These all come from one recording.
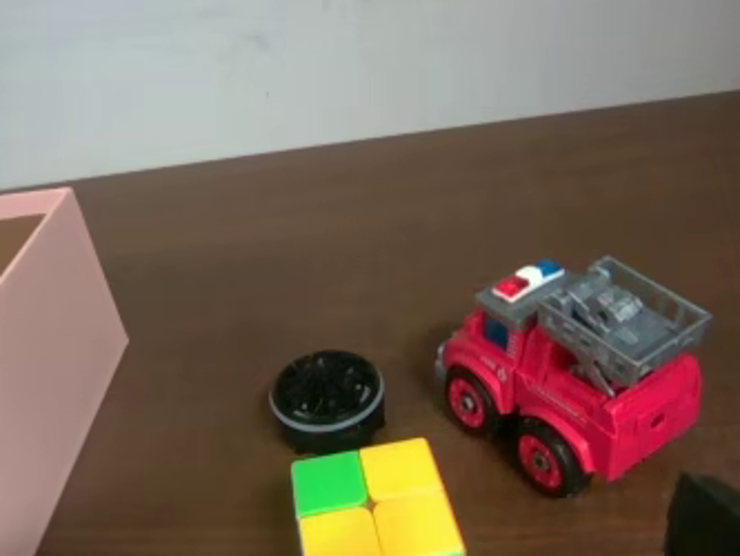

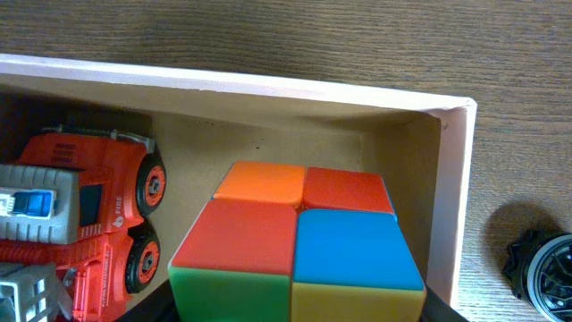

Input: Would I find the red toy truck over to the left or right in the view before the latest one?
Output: right
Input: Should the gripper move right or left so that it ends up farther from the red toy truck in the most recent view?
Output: right
